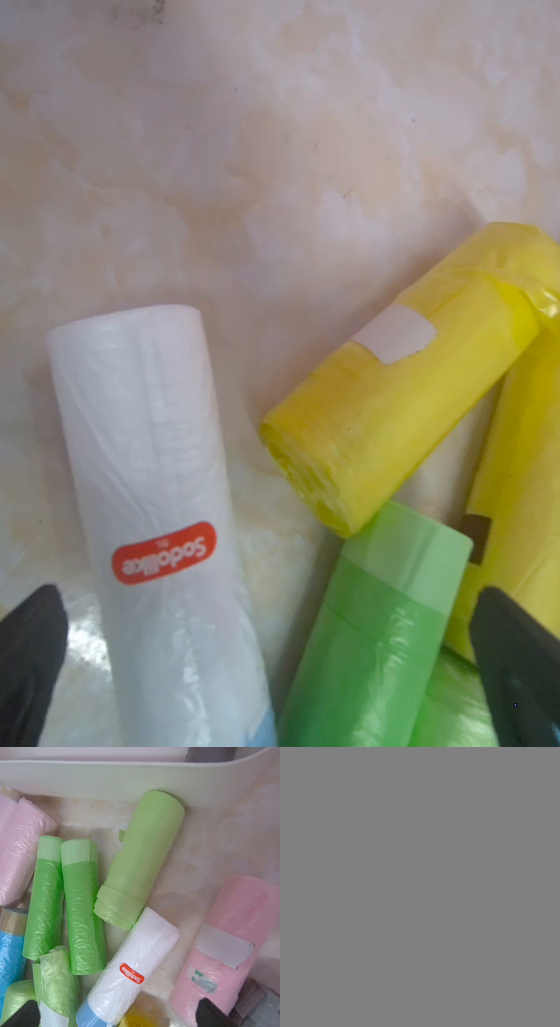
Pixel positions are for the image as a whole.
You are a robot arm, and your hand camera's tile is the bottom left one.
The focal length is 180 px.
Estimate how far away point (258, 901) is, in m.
0.144
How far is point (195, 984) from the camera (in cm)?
16.0
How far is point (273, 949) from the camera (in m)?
0.182
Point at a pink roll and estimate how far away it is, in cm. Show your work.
Pixel: (229, 941)
Endpoints: (187, 1024), (262, 880)
Span in pixels = sqrt((262 - 187)^2 + (1024 - 880)^2) = 162 px
Real span ≈ 12.9 cm
Depth = focal length * real span / span in pixels = 180 * 12.9 / 162 = 14.3 cm
